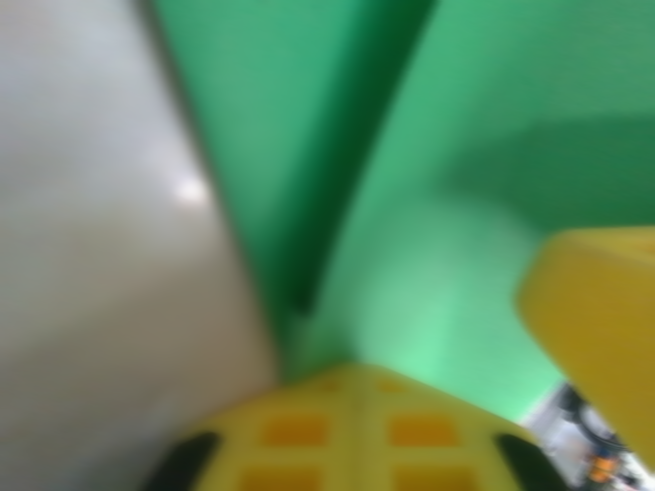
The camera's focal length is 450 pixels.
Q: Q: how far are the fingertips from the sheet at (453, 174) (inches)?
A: 1.9
